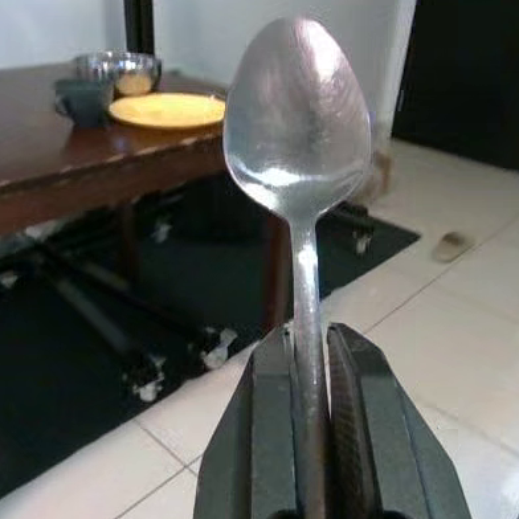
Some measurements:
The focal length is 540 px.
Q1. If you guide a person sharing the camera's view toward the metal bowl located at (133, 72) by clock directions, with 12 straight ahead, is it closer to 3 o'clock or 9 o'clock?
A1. 9 o'clock

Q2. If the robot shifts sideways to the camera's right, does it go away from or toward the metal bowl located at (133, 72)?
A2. away from

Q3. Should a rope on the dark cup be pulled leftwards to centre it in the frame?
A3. no

